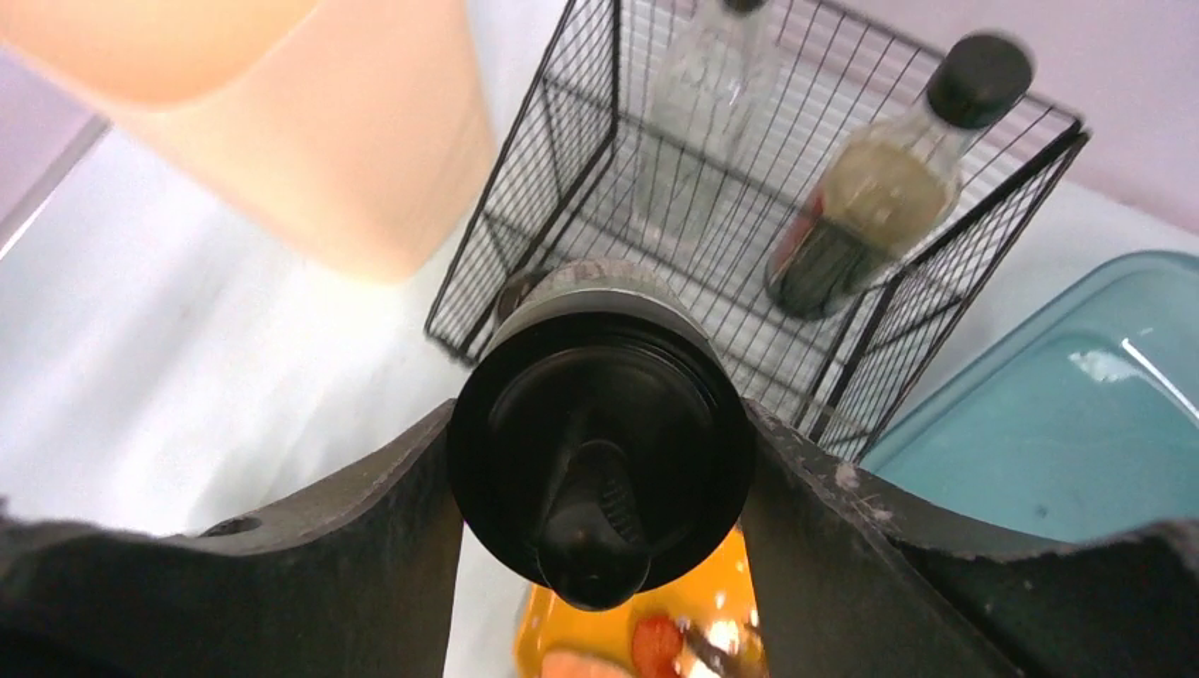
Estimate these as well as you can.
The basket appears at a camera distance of 472 mm.
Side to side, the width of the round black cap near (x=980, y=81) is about 30 mm.
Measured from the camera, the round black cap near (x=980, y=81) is 225 mm away.
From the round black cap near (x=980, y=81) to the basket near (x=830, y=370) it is 276 mm.
